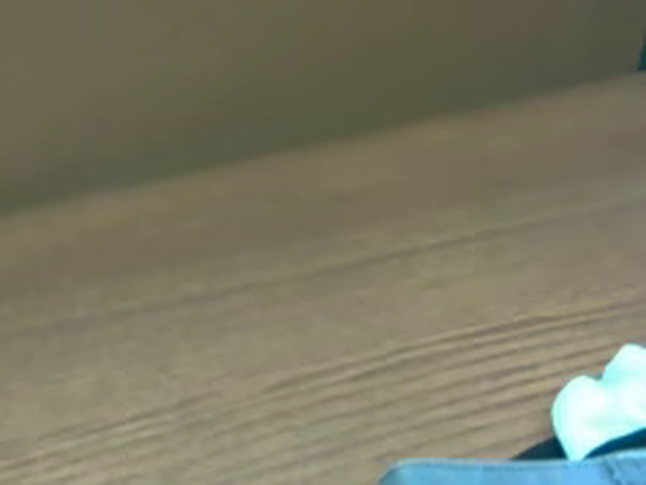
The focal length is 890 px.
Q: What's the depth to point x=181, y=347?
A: about 444 mm
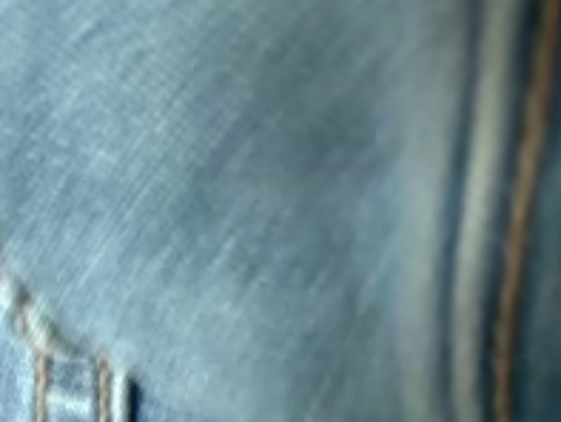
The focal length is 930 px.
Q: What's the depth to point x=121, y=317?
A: about 128 mm
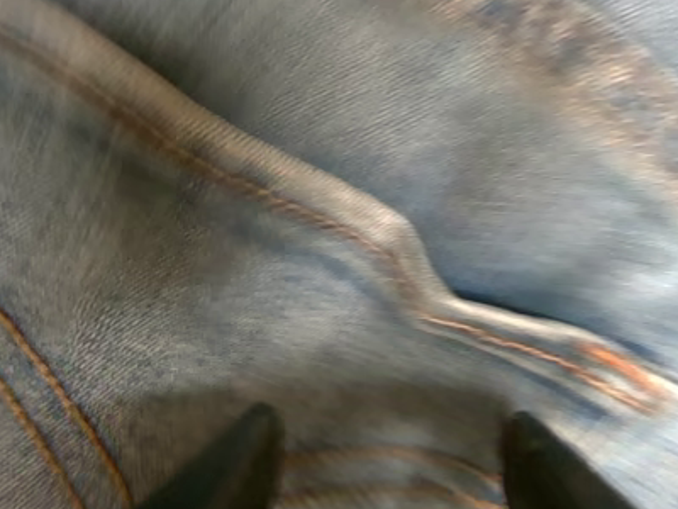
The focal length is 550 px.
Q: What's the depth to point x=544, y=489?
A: about 70 mm
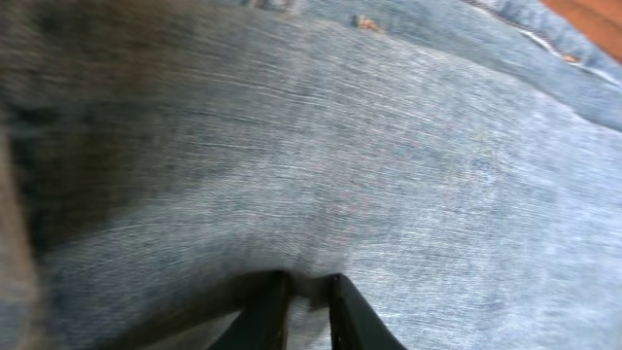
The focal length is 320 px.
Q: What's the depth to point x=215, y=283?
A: about 84 mm
